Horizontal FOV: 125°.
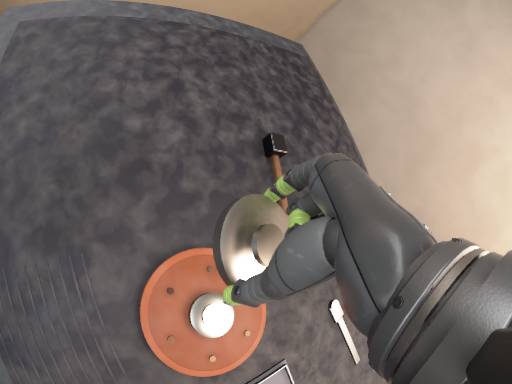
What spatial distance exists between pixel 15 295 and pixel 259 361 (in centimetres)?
46.2

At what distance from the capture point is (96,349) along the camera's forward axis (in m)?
0.25

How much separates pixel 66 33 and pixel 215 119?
486 mm

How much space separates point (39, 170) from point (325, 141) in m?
0.79

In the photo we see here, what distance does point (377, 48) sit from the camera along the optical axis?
1650 millimetres

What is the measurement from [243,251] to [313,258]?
0.09 meters

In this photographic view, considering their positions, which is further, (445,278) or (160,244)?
(160,244)

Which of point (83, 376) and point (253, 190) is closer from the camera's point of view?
point (83, 376)

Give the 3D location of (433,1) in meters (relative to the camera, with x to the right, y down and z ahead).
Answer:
(1.480, -1.589, 1.086)

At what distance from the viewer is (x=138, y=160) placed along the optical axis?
401 mm

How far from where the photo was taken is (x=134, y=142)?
0.41 m

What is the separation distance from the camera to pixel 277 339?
0.43 metres

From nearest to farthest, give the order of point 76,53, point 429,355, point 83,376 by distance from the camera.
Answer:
point 429,355
point 83,376
point 76,53

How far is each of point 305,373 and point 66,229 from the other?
575 mm

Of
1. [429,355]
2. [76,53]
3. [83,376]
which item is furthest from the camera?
[76,53]

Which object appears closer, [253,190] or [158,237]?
[158,237]

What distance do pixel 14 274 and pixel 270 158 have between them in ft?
1.95

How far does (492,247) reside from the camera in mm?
1124

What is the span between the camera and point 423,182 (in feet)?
5.22

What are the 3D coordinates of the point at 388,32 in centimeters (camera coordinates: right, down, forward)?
(117.7, -141.7, 151.8)

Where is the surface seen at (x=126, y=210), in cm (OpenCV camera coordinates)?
(-22.2, 3.2, 36.1)

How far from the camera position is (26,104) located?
0.933 feet

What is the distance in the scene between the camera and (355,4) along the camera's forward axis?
1658 mm
